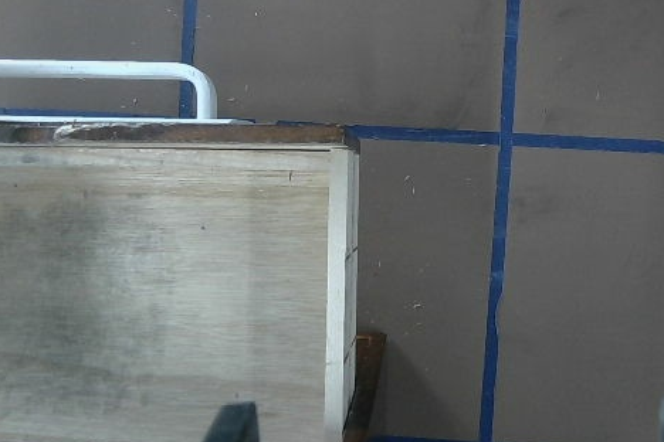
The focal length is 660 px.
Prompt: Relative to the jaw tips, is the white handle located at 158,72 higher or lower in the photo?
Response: higher

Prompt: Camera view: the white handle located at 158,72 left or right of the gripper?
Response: left

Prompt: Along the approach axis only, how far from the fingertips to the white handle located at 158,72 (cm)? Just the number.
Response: 21.0

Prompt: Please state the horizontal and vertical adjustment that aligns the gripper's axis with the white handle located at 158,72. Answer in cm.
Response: left by 15.0, up by 9.4

